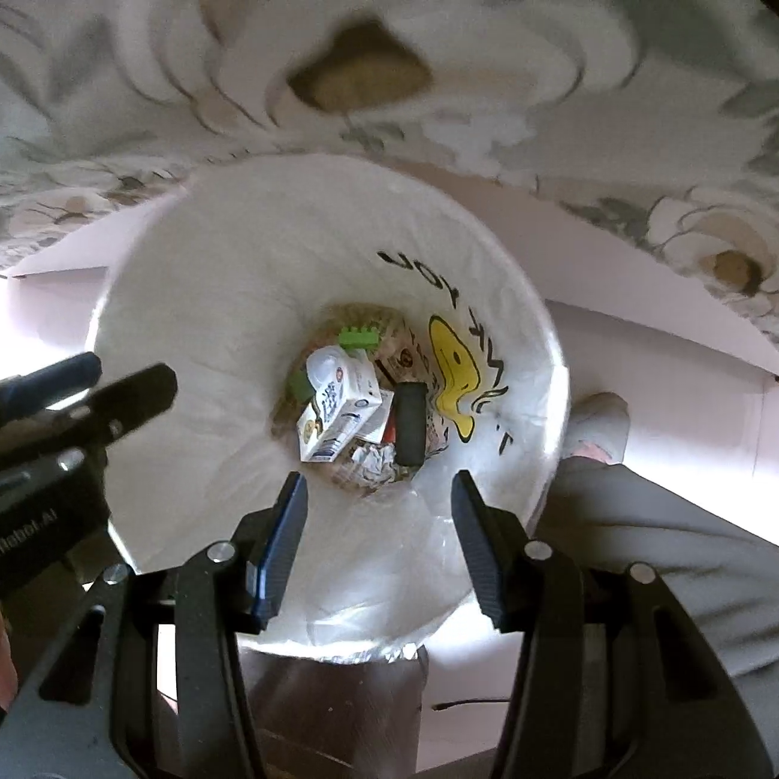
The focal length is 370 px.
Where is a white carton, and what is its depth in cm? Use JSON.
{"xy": [343, 404], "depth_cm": 33.2}
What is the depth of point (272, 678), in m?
0.285
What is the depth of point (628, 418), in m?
0.343
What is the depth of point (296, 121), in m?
0.065
